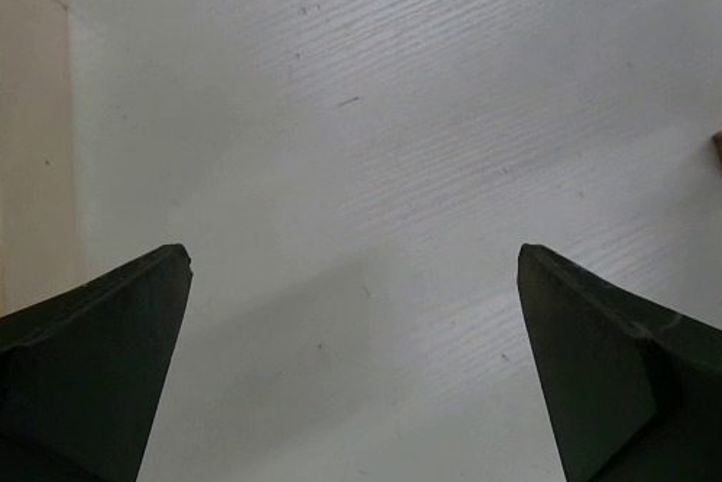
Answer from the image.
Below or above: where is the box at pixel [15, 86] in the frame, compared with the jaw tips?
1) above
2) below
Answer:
1
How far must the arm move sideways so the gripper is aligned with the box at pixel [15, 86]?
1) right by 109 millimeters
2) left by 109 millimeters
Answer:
2
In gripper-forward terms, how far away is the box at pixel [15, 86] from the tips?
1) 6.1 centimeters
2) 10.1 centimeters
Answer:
1
